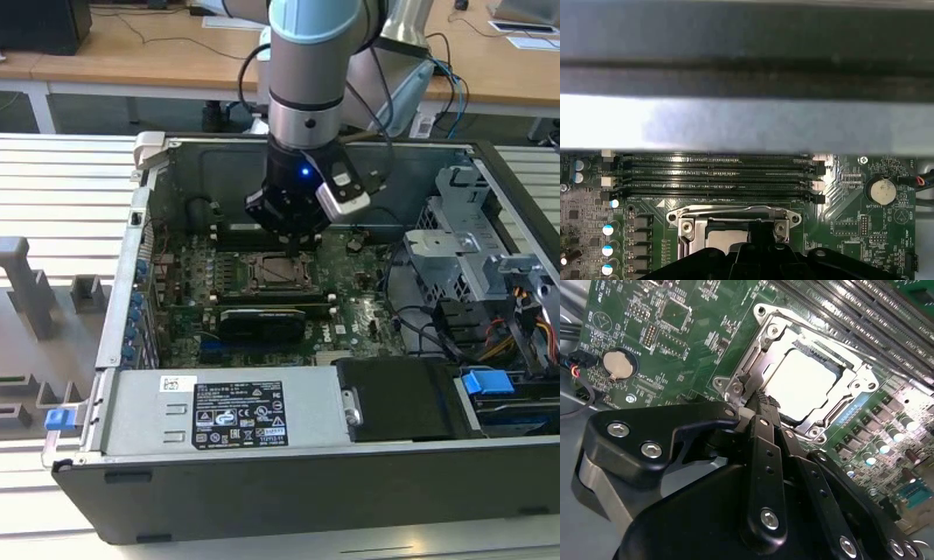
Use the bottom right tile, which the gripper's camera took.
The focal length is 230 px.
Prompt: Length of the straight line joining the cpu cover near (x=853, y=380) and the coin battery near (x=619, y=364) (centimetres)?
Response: About 16.1 centimetres

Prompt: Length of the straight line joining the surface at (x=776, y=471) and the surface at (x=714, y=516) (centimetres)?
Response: About 2.9 centimetres

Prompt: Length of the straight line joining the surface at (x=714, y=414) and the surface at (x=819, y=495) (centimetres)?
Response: About 5.4 centimetres

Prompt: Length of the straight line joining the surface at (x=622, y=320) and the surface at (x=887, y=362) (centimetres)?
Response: About 17.6 centimetres

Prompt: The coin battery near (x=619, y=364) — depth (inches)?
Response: About 6.2 inches

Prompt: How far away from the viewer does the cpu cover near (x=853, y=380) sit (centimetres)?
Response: About 15.9 centimetres

